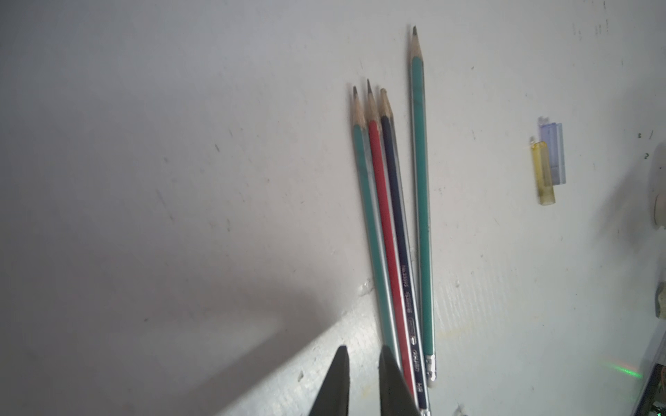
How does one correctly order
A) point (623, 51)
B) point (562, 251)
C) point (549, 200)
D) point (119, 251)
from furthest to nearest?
point (623, 51) > point (562, 251) > point (549, 200) > point (119, 251)

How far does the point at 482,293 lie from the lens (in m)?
0.168

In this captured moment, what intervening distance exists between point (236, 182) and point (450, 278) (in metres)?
0.134

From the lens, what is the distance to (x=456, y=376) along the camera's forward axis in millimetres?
157

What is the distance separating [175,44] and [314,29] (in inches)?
2.19

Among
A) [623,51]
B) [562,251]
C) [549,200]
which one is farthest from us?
[623,51]

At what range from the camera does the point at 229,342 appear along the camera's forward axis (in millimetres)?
93

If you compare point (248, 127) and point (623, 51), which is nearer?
point (248, 127)

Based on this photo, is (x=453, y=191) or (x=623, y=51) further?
(x=623, y=51)

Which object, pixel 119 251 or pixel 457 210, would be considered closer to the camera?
pixel 119 251

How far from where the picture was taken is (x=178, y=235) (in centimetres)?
8.4

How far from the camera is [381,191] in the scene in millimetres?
121

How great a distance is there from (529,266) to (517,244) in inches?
1.00

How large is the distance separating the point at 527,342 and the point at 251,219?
9.31 inches

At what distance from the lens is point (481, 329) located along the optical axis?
0.555ft

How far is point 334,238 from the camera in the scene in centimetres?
11.3

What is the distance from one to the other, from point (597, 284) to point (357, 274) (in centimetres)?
31.8

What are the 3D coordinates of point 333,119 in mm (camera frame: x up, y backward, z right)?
(47, -111, -9)

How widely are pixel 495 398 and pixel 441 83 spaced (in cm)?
21.8

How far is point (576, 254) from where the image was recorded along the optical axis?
239 millimetres

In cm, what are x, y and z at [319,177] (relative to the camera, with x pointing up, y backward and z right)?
(2.0, -10.8, -1.5)

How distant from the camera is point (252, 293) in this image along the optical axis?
9.6cm

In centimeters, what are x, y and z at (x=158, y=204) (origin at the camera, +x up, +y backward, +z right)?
(0.6, -8.1, -6.8)
